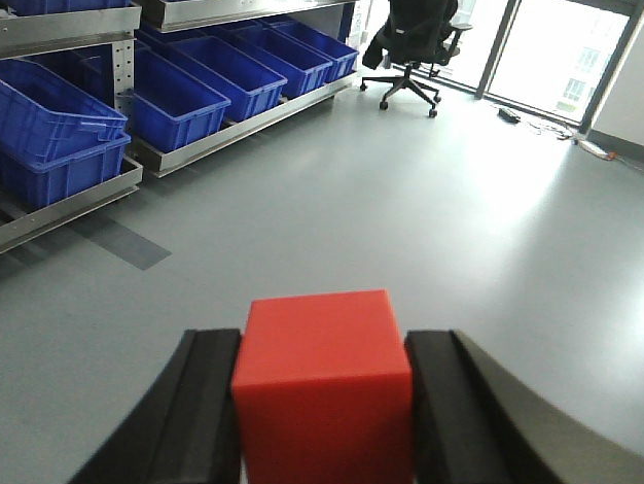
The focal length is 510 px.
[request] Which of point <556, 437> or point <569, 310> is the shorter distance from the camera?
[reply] point <556, 437>
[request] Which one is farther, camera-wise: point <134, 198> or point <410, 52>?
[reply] point <410, 52>
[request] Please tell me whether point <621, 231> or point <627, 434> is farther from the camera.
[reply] point <621, 231>
